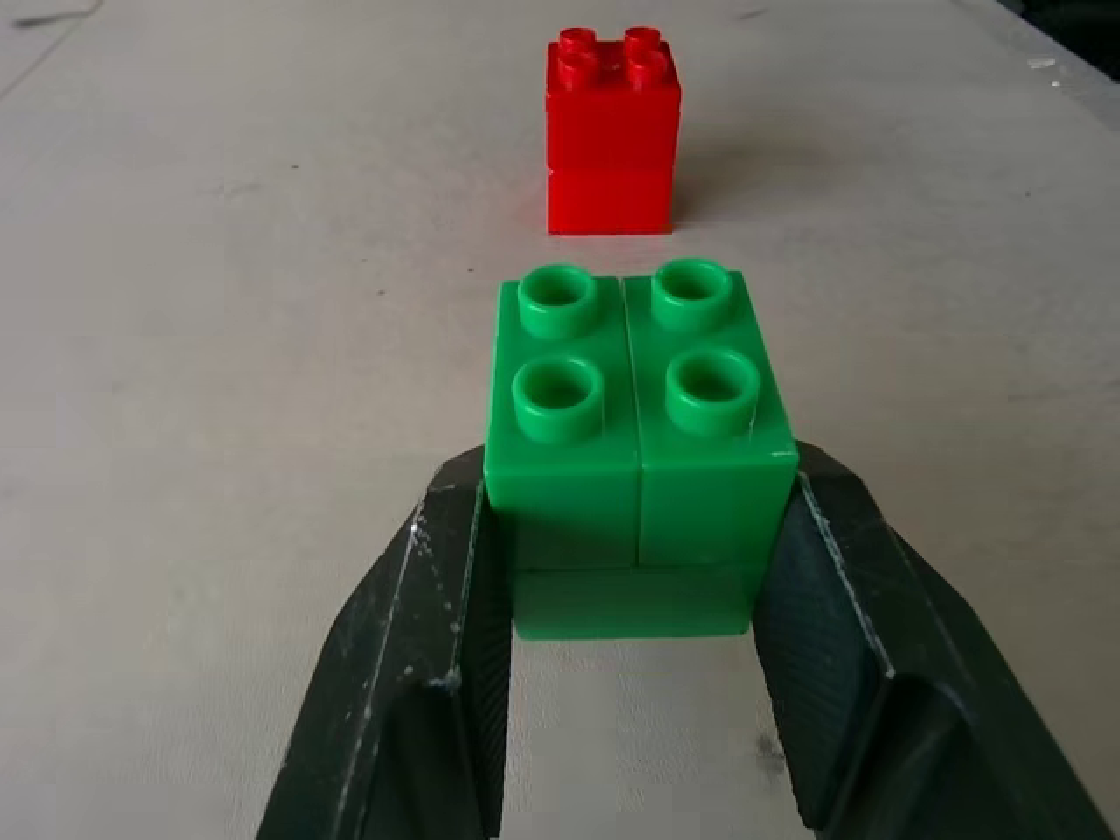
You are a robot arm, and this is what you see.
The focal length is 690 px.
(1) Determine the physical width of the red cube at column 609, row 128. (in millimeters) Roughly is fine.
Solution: About 32 mm
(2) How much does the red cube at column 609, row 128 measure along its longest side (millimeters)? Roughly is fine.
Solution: About 49 mm
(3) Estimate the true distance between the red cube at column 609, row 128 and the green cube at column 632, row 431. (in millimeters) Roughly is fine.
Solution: About 119 mm
